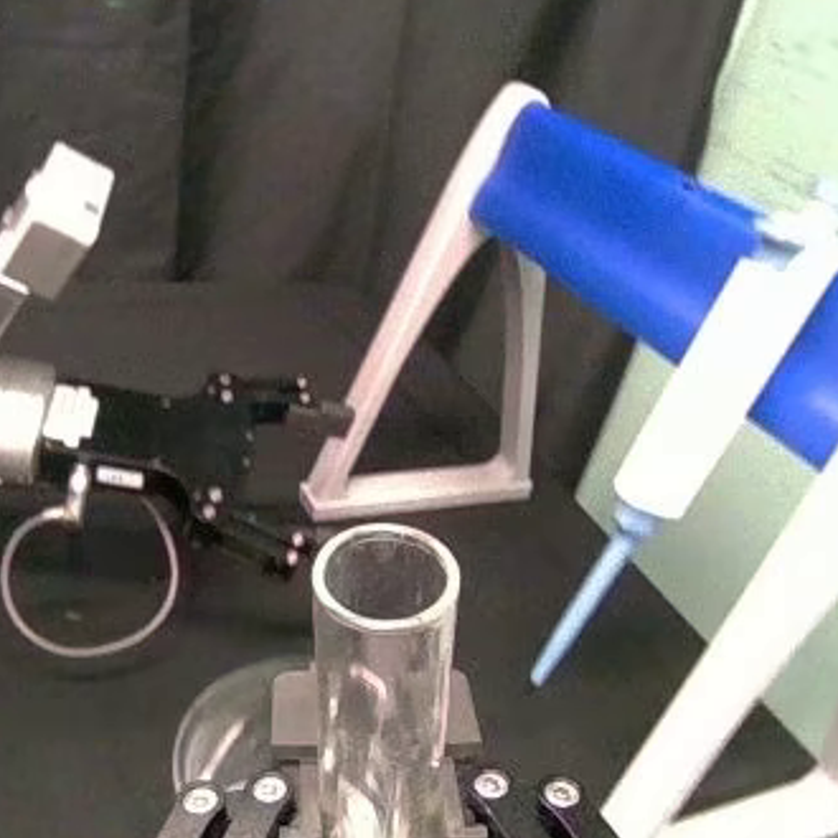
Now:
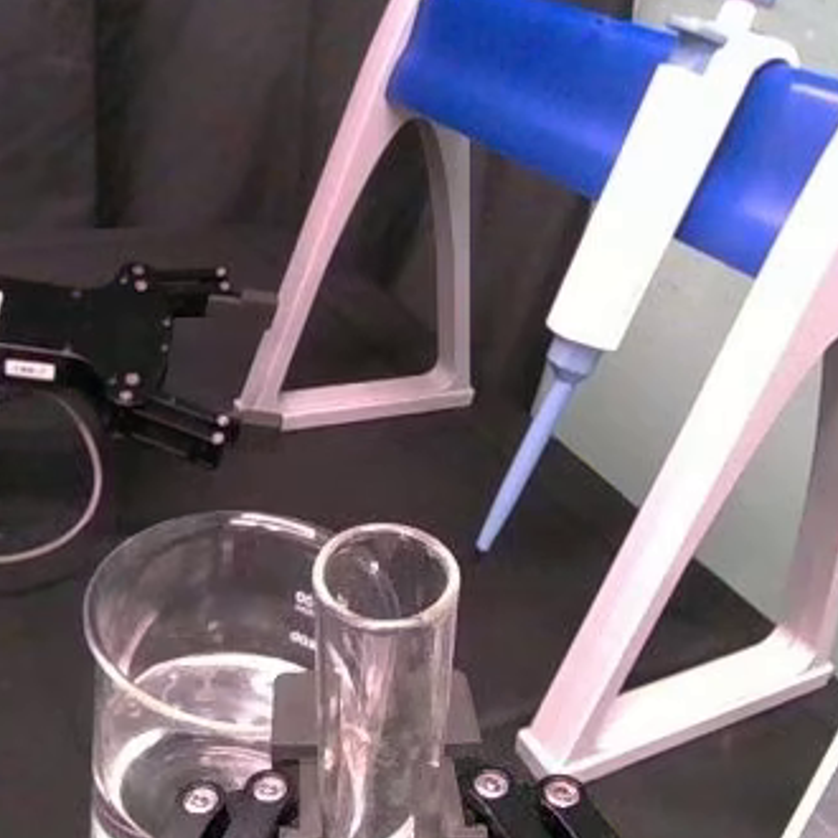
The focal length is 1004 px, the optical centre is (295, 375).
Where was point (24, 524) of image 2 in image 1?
[100, 608]
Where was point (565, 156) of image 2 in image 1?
[641, 308]
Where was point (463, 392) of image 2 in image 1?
[522, 485]
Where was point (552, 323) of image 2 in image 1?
[619, 487]
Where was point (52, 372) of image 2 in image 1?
[140, 481]
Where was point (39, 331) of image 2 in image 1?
[130, 441]
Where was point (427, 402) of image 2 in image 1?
[487, 493]
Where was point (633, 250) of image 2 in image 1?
[703, 430]
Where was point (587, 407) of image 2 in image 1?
hidden
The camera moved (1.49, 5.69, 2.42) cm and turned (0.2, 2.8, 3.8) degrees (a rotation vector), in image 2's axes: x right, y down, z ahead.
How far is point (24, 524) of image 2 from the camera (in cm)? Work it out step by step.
In image 1: (100, 608)
Lens distortion: small
Corrected for the turn = (100, 608) rotated by (-0.2, -2.8, -3.8) degrees = (65, 628)
Disparity in y = 628 - 524 = 104 px
Pixels from centre = 628 - 375 = 253 px
Depth = (focal length × move down - pixels from centre × move ahead) / disparity = (1004 × 5.69 - 253 × 2.42) / 104 = (5712.76 - 612.26) / 104 = 5100.5 / 104 = 49.0 cm
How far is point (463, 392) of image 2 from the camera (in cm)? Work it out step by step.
In image 1: (522, 485)
Lens distortion: small
Corrected for the turn = (522, 485) rotated by (-0.2, -2.8, -3.8) degrees = (478, 474)
Disparity in y = 474 - 392 = 82 px
Pixels from centre = 474 - 375 = 99 px
Depth = (focal length × move down - pixels from centre × move ahead) / disparity = (1004 × 5.69 - 99 × 2.42) / 82 = (5712.76 - 239.58) / 82 = 5473.18 / 82 = 66.7 cm
